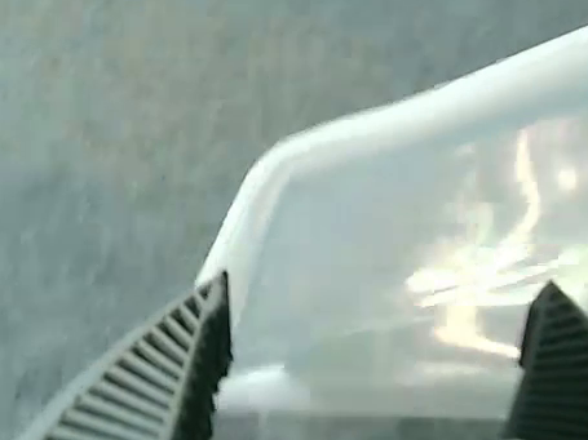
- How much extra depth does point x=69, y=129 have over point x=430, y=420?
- 9.0 cm.
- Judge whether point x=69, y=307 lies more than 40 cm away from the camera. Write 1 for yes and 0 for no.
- 0
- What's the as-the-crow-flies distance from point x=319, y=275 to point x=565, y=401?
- 15.2 cm.
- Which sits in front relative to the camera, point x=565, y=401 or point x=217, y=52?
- Point x=565, y=401.
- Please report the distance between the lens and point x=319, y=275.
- 23.8 cm.
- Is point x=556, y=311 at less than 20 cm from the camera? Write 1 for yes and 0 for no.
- 1
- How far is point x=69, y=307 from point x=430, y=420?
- 15.5 cm.
